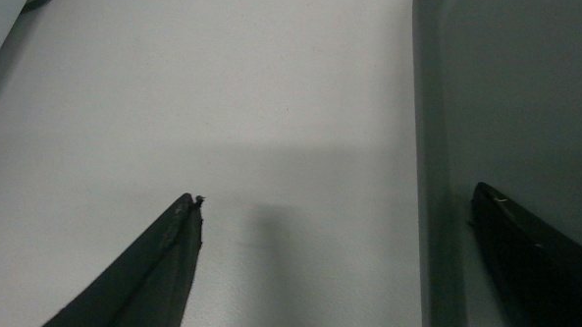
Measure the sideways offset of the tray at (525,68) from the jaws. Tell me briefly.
Should be 61 mm to the right.
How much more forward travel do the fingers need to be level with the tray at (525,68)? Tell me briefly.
Roughly 34 mm ahead of the tips.
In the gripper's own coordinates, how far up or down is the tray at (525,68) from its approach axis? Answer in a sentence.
Moving 22 mm up aligns it.
